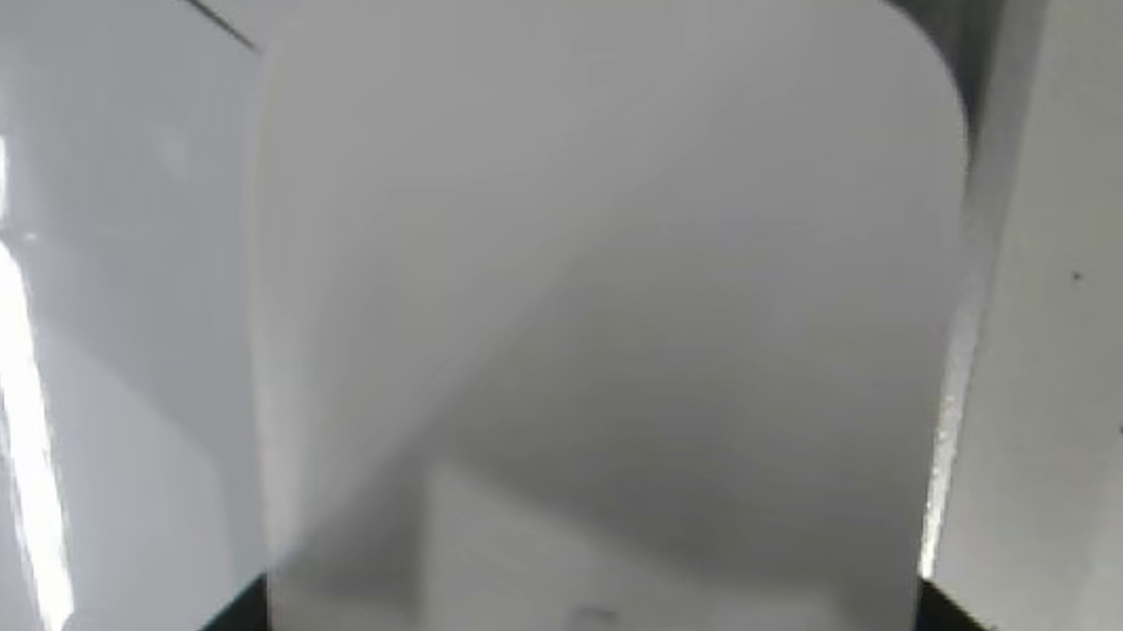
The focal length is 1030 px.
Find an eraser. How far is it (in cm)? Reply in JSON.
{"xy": [608, 423], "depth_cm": 9.1}
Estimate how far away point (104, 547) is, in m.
0.15
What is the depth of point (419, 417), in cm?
9.1
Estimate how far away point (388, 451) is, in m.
0.09
